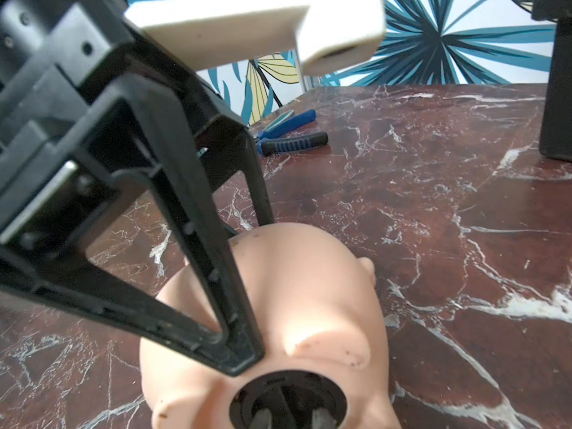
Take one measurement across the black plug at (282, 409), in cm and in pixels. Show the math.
True span: about 4.3 cm
Edge pixels: (229, 409), (346, 409)
Span in the image = 346 - 229 = 117 px
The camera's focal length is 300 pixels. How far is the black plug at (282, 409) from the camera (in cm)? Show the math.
Depth = focal length * true span / span in the image = 300 * 4.3 / 117 = 11.0 cm
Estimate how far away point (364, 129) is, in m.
0.427
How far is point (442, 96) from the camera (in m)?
0.421
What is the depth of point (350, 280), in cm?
12.4
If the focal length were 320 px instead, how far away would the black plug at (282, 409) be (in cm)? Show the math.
Depth = focal length * true span / span in the image = 320 * 4.3 / 117 = 11.8 cm
